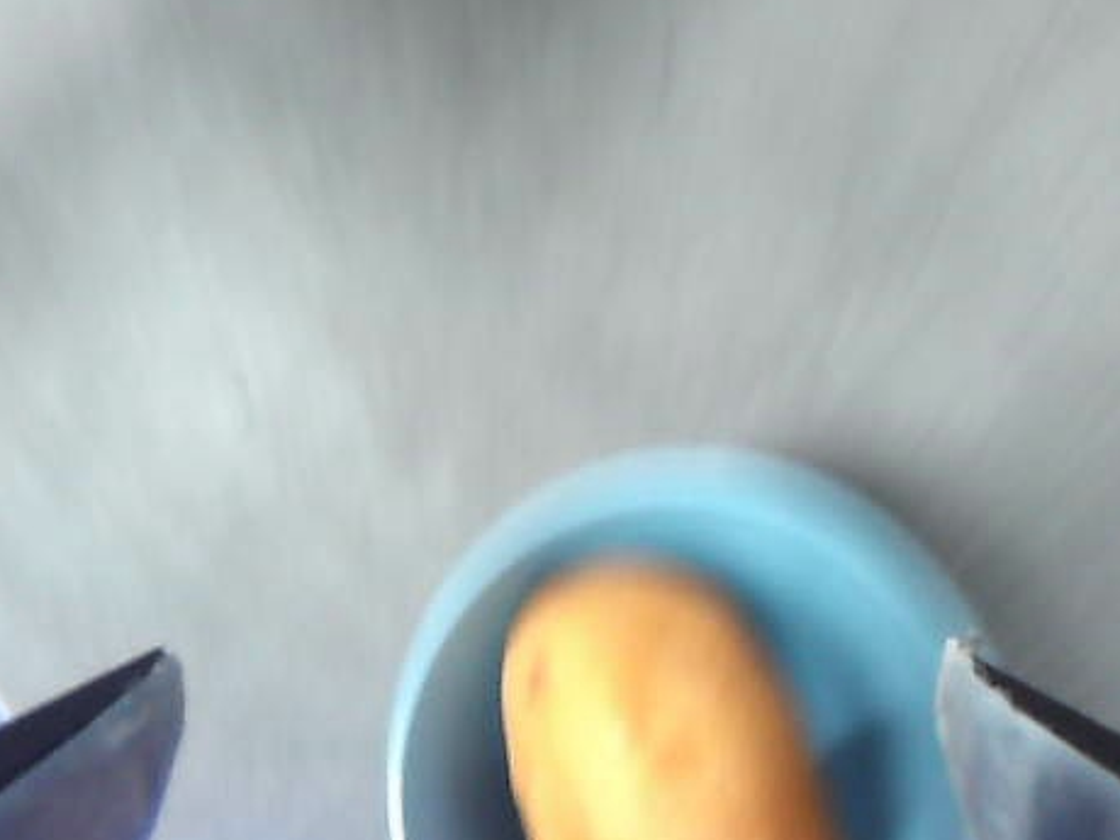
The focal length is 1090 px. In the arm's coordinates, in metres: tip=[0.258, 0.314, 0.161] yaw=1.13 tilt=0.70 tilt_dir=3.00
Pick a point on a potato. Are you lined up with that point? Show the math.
Potato: pixel (668, 797)
Where the gripper would land, going straight down: (677, 721)
Error right in the image ≈ -0.002 m
Error up in the image ≈ -0.014 m
Image right, in the arm's axes = (cos(yaw), sin(yaw)) = (cos(1.13), sin(1.13)) = (0.427, 0.904)
Image up, in the arm's axes = (-sin(yaw), cos(yaw)) = (-0.904, 0.427)
Move = error right · image right + error up · image up = -0.002 · (0.427, 0.904) + (-0.014) · (-0.904, 0.427) = (0.012, -0.008) m
New position = tip + move = (0.258, 0.314) + (0.012, -0.008) = (0.270, 0.306) m
Length of the move = √(0.012² + (-0.008)²) = 0.014 m
Lined up (within 0.02 m)? 0.014 < 0.02, so yes
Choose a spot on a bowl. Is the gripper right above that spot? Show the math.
Bowl: pixel (454, 687)
Where the gripper would land, going straight down: (677, 721)
Error right in the image ≈ -0.050 m
Error up in the image ≈ 0.007 m
Image right, in the arm's axes = (cos(yaw), sin(yaw)) = (cos(1.13), sin(1.13)) = (0.427, 0.904)
Image up, in the arm's axes = (-sin(yaw), cos(yaw)) = (-0.904, 0.427)
Move = error right · image right + error up · image up = -0.050 · (0.427, 0.904) + 0.007 · (-0.904, 0.427) = (-0.028, -0.042) m
New position = tip + move = (0.258, 0.314) + (-0.028, -0.042) = (0.230, 0.272) m
Length of the move = √((-0.028)² + (-0.042)²) = 0.050 m
Lined up (within 0.02 m)? 0.050 ≥ 0.02, so no
